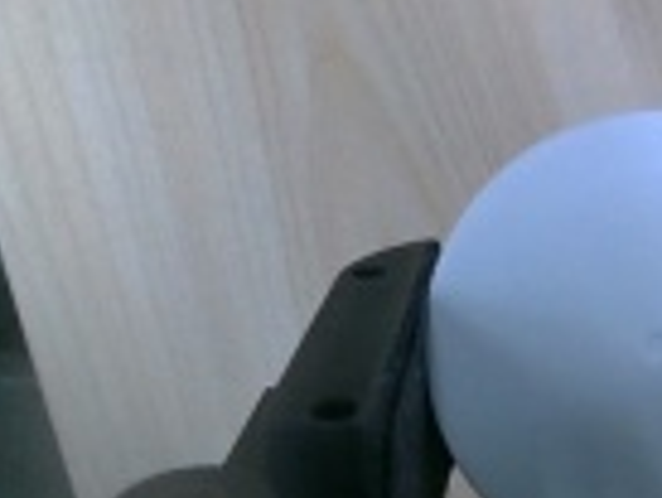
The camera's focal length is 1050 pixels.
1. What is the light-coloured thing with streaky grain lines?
A wood-grain surface.
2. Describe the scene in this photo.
A dark gripper finger reaches up from the bottom of the view and sits against a smooth, rounded, pale-blue object on the right. Behind them is a light surface with a wood grain, and a dark area shows at the lower left edge. The picture is somewhat blurry.
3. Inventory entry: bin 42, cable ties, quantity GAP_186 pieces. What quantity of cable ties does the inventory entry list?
The entry lists GAP_186 pieces of cable ties.
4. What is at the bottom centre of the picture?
A black gripper finger.
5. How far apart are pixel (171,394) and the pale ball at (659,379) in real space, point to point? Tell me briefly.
distance from pixel (171,394) to the pale ball at (659,379) is roughly 13.9 cm
